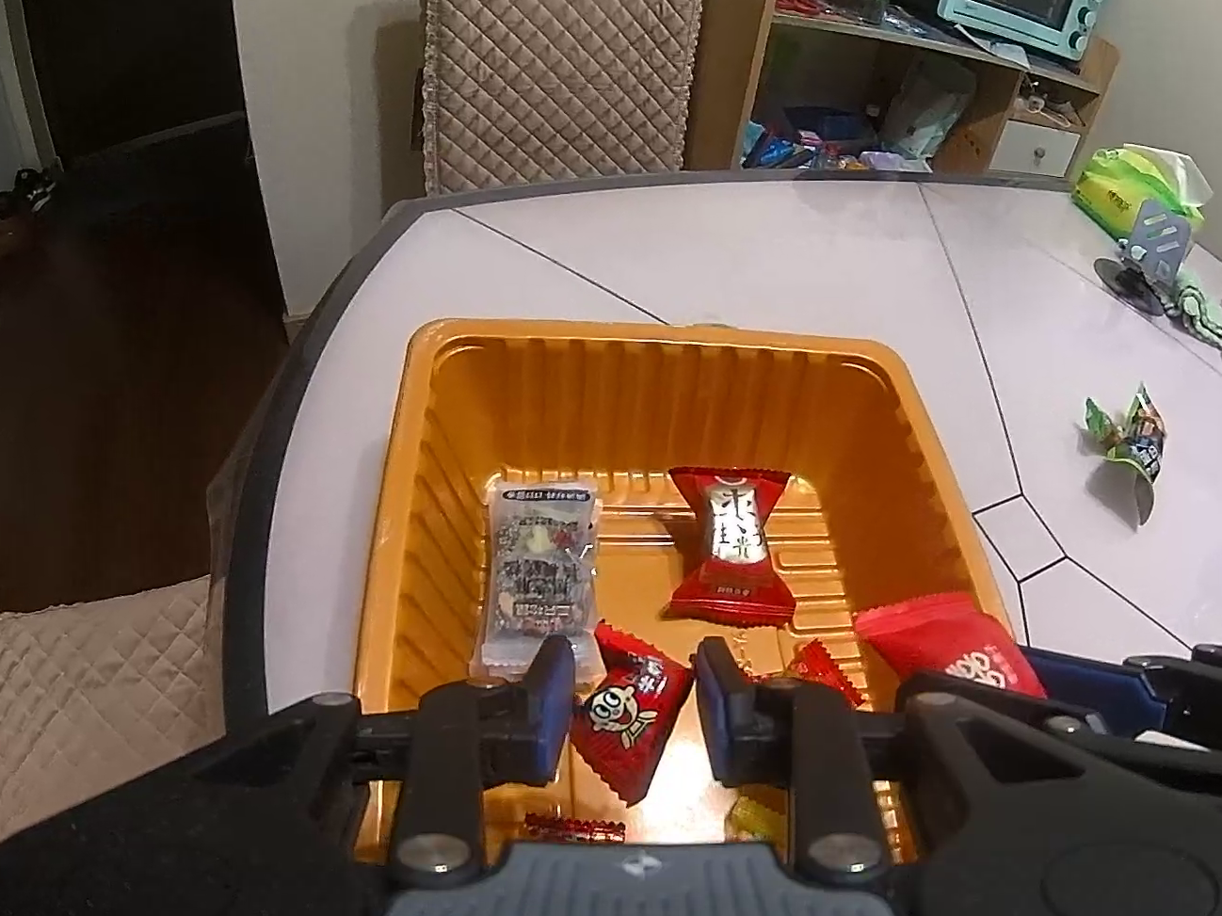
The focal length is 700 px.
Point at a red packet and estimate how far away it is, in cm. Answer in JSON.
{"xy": [733, 588], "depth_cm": 27.3}
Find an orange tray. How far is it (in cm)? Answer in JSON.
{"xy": [613, 405], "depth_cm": 30.4}
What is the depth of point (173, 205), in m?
1.755
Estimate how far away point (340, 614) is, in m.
0.266
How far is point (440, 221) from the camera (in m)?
0.452
